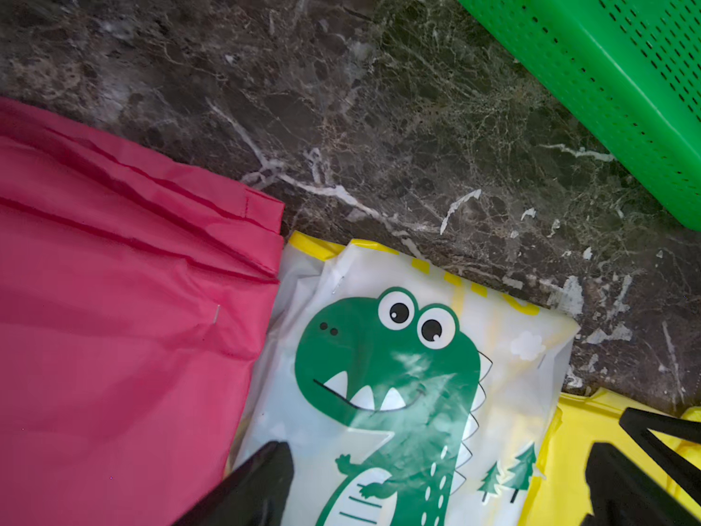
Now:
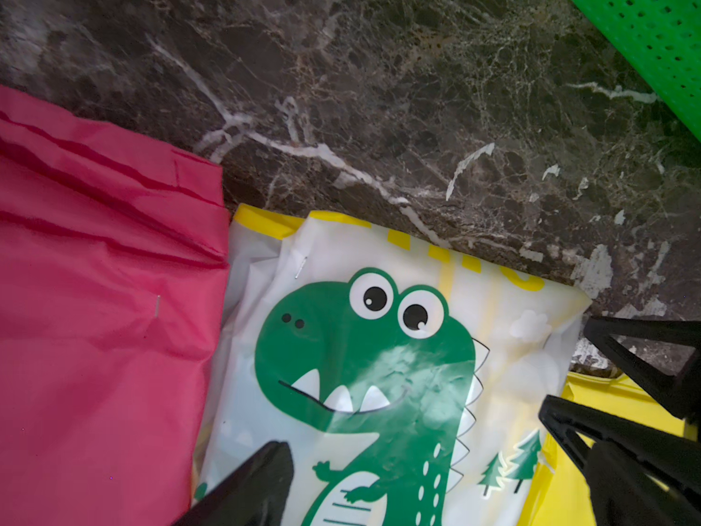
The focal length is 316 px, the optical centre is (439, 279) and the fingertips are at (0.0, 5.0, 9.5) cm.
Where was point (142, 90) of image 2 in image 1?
[197, 140]
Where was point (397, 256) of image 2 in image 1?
[418, 279]
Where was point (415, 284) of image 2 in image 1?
[433, 303]
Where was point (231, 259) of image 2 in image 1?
[281, 276]
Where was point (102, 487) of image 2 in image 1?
[150, 472]
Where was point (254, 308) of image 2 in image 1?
[298, 316]
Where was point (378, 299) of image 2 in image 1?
[402, 313]
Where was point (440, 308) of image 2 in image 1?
[452, 323]
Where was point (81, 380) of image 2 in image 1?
[147, 374]
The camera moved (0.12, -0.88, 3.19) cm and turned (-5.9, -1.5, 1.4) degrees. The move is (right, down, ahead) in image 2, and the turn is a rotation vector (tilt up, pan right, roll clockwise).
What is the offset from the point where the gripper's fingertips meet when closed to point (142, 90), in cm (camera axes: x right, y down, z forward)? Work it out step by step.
Same point in image 1: (197, 140)
Lens distortion: small
With the camera's turn undone = (197, 140) rotated by (5.9, 1.5, -1.4) degrees = (194, 109)
Shift in x = 194 - 142 = 52 px
Pixels from centre = 194 - 439 = -245 px
Depth = (focal length × move right - pixels from centre × move ahead) / shift = (316 × 0.12 - (-245) × 3.19) / 52 = (37.92 - (-781.55)) / 52 = 819.47 / 52 = 15.8 cm
Right of the camera ≈ -14.9 cm
Down from the camera ≈ -8.9 cm
Offset = (right, down, depth) - fingertips = (-14.9, -8.9, 15.8) - (0.0, 5.0, 9.5) = (-14.9, -13.9, 6.3) cm
Is that point where the fingertips would close? no
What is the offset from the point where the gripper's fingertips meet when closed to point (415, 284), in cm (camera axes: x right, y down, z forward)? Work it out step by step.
Same point in image 1: (433, 303)
Lens distortion: small, but non-square pixels can throw off triangulation
Estimated depth ≈ 16.3 cm
Right of the camera = (x - centre x) × depth / focal length = (415 - 439) × 16.3 / 316 = -1.2 cm
Down from the camera = (y - centre y) × depth / focal length = (284 - 279) × 16.3 / 316 = 0.3 cm
Offset = (right, down, depth) - fingertips = (-1.2, 0.3, 16.3) - (0.0, 5.0, 9.5) = (-1.2, -4.7, 6.8) cm
Is that point where the fingertips would close? no
